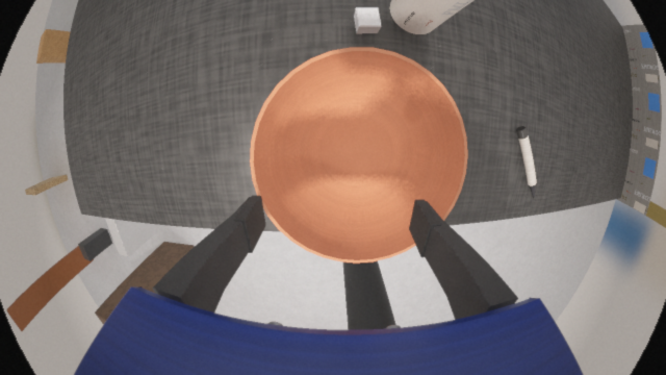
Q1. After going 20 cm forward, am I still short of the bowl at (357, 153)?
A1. No

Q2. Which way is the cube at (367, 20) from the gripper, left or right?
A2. I'd say right.

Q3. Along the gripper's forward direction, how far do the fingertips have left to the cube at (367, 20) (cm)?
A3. Roughly 8.0 cm ahead of the tips.

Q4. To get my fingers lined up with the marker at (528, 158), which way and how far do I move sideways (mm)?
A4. It's 253 mm right.

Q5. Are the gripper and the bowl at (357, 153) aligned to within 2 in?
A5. Yes

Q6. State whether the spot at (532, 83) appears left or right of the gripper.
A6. Right, as far as I can tell.

